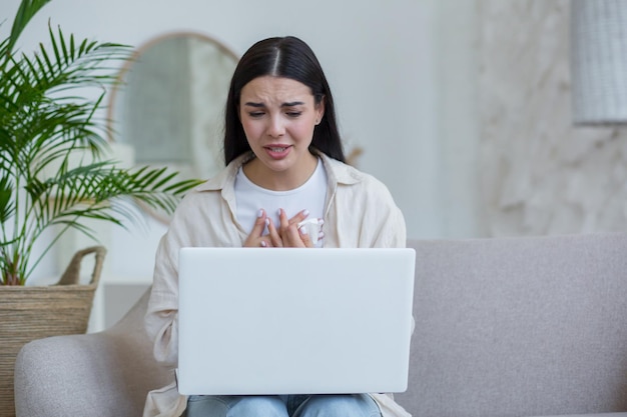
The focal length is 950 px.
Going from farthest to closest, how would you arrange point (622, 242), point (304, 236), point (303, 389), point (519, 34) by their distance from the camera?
point (519, 34)
point (622, 242)
point (304, 236)
point (303, 389)

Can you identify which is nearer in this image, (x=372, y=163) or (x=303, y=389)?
(x=303, y=389)

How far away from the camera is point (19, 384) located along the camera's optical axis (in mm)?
1920

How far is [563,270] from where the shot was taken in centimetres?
221

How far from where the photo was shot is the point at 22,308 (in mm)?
2373

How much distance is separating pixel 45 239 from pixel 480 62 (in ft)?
6.68

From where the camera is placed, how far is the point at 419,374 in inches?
85.4

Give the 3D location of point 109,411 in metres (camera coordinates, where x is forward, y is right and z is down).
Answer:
(1.98, -0.42, 0.42)

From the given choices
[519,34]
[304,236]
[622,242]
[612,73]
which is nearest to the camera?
[304,236]

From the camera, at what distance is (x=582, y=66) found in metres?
2.88

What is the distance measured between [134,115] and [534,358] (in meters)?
2.48

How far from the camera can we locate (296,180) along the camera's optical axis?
79.0 inches

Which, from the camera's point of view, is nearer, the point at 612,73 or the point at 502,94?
the point at 612,73

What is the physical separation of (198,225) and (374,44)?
8.13 ft

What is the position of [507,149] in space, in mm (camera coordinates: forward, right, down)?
(4031, 819, -250)

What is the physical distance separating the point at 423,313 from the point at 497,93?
6.82ft

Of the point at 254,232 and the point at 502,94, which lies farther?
the point at 502,94

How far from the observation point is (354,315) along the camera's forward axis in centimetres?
153

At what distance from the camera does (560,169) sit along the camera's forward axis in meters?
3.65

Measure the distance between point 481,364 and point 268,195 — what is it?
63cm

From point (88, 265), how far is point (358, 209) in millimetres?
1980

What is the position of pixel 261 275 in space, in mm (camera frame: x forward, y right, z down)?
(1501, -81, 106)

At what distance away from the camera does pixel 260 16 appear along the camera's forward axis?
4.20 metres
